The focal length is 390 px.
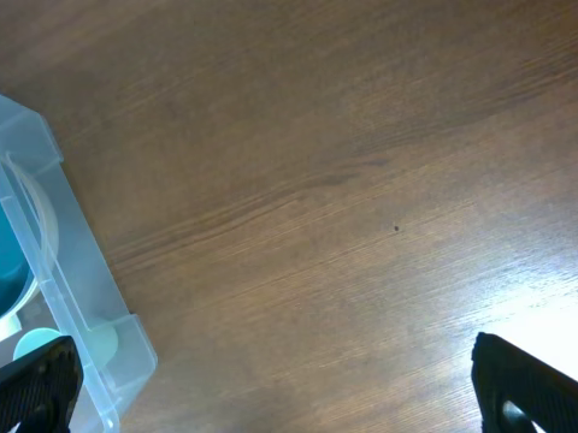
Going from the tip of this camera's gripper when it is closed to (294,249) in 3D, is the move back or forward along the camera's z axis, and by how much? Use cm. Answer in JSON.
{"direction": "forward", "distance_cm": 34.0}

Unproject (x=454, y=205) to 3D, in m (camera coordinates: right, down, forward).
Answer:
(0.173, -0.012, 0.419)

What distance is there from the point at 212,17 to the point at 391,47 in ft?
0.665

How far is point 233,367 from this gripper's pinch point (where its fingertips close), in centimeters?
38.1

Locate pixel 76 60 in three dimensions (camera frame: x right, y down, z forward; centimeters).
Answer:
(-25.6, -18.8, 45.4)

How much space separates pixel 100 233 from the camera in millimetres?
455

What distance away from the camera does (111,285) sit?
1.471 ft

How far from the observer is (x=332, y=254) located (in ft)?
1.416

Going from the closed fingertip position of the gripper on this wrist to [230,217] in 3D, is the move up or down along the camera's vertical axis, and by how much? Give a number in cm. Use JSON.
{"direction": "up", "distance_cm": 3.4}

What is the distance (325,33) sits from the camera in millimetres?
427

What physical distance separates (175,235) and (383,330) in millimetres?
256

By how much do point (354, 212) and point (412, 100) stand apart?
133mm

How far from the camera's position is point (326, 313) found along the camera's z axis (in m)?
0.434

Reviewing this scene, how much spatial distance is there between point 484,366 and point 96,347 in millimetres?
366

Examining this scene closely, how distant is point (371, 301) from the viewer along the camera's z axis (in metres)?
0.429

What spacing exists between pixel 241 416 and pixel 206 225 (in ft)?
0.734

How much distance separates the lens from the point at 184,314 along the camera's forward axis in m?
0.448

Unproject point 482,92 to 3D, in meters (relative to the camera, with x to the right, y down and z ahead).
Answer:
(0.200, -0.129, 0.414)

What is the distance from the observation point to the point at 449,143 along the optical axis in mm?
418

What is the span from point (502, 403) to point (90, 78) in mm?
507

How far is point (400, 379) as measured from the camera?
428mm

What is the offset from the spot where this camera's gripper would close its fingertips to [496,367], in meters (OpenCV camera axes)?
(0.049, -0.002, -0.010)
